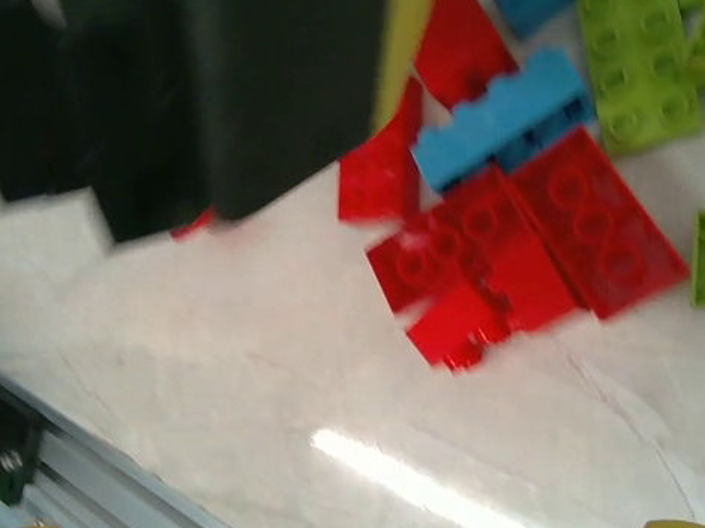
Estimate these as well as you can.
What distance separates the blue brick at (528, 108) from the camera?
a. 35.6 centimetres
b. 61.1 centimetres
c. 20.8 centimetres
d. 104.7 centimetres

c. 20.8 centimetres

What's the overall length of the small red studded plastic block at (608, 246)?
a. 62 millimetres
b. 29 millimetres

a. 62 millimetres

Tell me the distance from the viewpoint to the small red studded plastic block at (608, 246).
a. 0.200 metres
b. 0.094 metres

a. 0.200 metres

